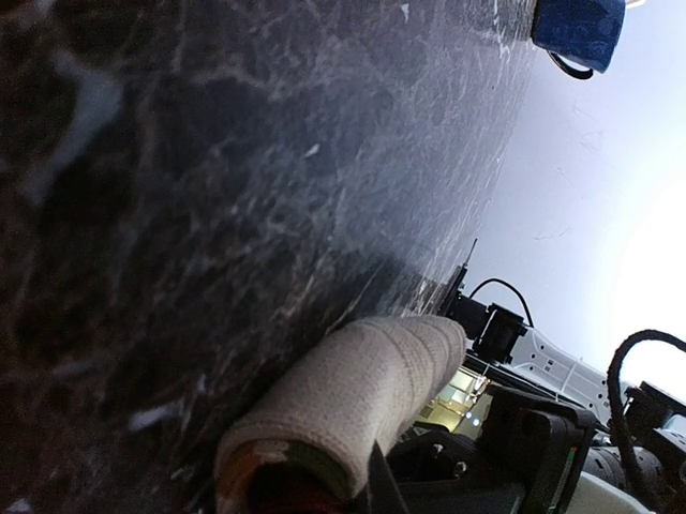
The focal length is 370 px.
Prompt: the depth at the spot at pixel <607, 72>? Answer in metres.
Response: 0.470 metres

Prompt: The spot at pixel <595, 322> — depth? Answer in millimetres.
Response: 658 millimetres

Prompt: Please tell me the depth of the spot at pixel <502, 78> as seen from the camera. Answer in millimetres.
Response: 208 millimetres

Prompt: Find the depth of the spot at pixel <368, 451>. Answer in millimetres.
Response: 68 millimetres

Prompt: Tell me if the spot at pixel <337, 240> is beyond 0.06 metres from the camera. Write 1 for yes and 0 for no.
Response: 1

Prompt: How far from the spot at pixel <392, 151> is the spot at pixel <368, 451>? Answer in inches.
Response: 2.7 inches

